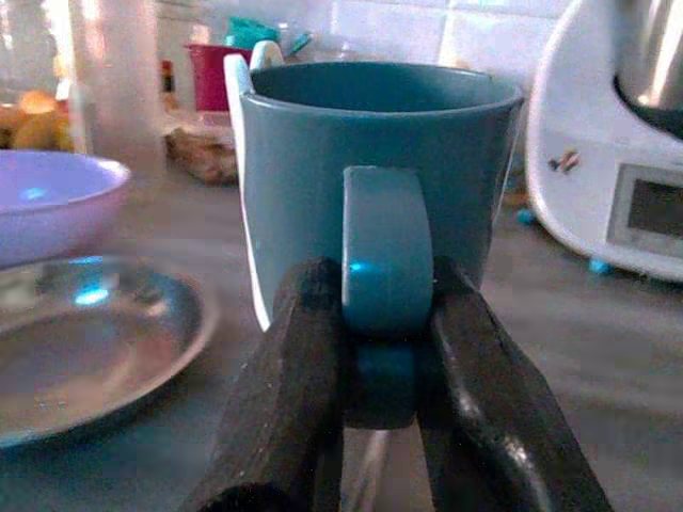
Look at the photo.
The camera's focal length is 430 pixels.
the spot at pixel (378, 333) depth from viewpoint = 2.9 in
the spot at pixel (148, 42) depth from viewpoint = 15.5 in
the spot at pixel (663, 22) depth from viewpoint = 15.6 in
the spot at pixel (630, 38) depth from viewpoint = 16.4 in
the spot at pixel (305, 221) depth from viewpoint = 3.9 in
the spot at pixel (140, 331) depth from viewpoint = 9.7 in
